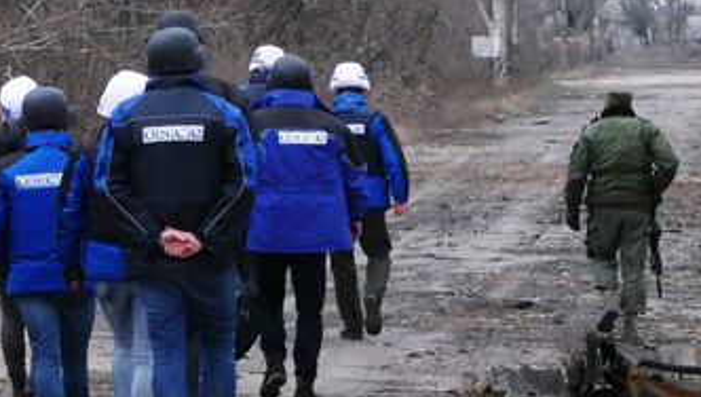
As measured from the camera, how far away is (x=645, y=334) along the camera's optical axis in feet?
51.1

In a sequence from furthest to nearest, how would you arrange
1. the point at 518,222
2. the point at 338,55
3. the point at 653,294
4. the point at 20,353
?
the point at 338,55 > the point at 518,222 > the point at 653,294 > the point at 20,353

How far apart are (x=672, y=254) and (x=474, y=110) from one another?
102 feet

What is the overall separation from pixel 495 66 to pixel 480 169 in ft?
109

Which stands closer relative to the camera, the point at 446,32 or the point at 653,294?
the point at 653,294

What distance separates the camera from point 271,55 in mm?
14254

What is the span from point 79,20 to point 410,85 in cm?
2623

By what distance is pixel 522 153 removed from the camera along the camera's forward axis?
1539 inches

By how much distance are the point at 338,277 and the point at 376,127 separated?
1.01 m

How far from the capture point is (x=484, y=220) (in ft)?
84.0

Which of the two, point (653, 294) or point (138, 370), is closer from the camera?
point (138, 370)

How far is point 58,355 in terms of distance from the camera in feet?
33.5

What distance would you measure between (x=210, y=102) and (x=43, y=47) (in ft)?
32.9

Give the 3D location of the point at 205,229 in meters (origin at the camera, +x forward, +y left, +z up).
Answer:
(9.13, 0.58, -0.12)

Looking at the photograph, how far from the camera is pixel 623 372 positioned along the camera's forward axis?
422 inches

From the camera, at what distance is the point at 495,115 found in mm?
54068

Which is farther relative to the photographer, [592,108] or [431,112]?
[592,108]

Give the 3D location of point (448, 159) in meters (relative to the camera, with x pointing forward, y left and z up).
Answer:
(37.15, -1.61, 0.64)

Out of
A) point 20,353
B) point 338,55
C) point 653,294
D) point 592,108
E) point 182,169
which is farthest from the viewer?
point 592,108

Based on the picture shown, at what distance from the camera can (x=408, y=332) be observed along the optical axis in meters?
15.7

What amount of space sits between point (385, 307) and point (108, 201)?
326 inches

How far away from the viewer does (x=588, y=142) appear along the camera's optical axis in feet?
48.8

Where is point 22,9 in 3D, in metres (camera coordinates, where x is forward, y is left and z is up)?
(21.87, 3.14, 1.81)
